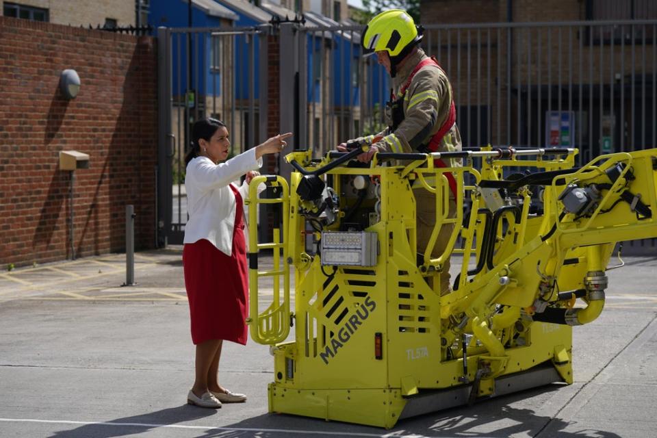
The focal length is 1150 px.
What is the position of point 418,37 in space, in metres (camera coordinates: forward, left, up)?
(7.21, -0.56, 1.14)

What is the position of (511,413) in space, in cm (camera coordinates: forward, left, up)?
(689, -110, -116)

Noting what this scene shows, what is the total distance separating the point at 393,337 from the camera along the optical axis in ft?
21.2

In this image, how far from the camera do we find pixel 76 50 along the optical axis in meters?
15.5

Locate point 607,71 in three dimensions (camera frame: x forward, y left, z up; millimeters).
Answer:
(24234, -5876, 3108)

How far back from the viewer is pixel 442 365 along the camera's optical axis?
22.3ft

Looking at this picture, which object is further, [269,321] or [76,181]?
[76,181]

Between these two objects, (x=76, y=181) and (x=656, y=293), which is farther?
(x=76, y=181)

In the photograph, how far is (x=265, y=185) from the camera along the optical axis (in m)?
6.88

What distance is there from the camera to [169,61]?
56.0ft

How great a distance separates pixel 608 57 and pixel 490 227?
17.0 m

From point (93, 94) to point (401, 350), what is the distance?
10.4 metres

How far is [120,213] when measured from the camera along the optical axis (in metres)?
16.5

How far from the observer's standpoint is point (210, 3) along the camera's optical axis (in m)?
42.4

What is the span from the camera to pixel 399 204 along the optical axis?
6.49m

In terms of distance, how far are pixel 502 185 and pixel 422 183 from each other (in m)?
0.55

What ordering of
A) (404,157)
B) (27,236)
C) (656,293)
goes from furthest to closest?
(27,236), (656,293), (404,157)

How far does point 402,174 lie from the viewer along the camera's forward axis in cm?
648

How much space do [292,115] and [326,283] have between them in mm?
9809

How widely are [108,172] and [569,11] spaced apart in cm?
1353

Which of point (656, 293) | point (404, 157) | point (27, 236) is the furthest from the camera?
point (27, 236)

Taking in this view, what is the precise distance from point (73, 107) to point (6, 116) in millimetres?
1324

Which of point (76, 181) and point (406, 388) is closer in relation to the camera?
point (406, 388)
